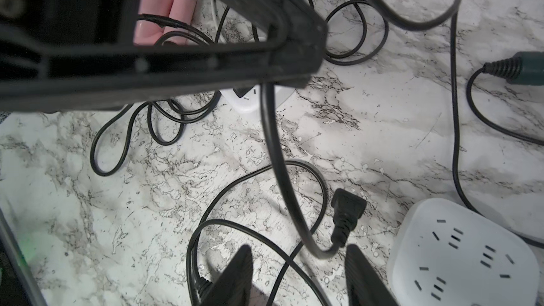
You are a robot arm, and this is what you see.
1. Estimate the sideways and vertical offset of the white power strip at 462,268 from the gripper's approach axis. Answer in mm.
138mm right and 88mm down
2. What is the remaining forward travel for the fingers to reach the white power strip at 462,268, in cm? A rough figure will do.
approx. 6cm
